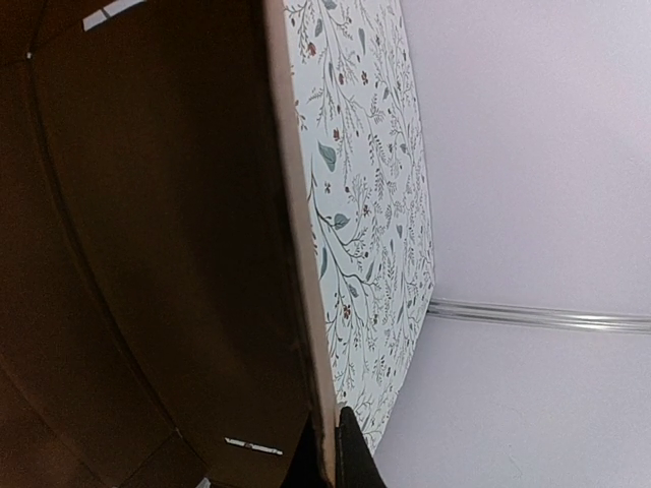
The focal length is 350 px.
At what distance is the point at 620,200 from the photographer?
0.468 m

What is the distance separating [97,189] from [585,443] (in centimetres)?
71.1

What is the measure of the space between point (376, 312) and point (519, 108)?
40.3 cm

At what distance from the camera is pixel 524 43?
0.417 m

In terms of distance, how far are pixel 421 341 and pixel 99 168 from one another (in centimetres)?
72.8

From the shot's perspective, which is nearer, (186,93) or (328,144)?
(186,93)

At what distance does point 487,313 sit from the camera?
0.718 m

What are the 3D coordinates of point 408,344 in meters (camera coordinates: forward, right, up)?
(0.577, 0.142, -0.178)

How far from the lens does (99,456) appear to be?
10.8 cm

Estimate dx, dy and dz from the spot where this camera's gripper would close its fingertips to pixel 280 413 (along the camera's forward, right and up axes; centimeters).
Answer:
(2.6, -1.9, -1.2)

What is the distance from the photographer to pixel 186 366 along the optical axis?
0.125 meters

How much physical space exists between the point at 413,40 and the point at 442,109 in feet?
0.423

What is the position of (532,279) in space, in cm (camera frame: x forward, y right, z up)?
(64.5, 43.5, -7.9)

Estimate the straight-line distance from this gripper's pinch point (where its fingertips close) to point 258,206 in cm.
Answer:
6.5

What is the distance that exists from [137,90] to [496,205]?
638 mm

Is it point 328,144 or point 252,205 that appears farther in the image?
point 328,144

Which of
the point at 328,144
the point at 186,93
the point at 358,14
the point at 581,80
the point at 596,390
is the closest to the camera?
the point at 186,93

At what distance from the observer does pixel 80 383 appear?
10.7 cm

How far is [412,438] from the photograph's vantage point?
0.525 metres

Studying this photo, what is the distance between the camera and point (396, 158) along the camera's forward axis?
1.463 ft

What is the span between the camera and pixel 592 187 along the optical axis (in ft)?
1.596

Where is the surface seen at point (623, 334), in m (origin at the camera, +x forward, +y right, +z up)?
(0.562, 0.665, -0.209)

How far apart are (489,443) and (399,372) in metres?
0.212

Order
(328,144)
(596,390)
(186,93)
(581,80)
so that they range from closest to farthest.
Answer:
1. (186,93)
2. (328,144)
3. (581,80)
4. (596,390)

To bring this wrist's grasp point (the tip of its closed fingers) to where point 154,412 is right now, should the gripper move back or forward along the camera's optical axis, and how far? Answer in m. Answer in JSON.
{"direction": "forward", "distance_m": 0.048}

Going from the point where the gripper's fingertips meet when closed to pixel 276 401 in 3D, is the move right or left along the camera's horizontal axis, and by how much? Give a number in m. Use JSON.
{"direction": "left", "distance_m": 0.020}

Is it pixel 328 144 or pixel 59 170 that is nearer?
pixel 59 170
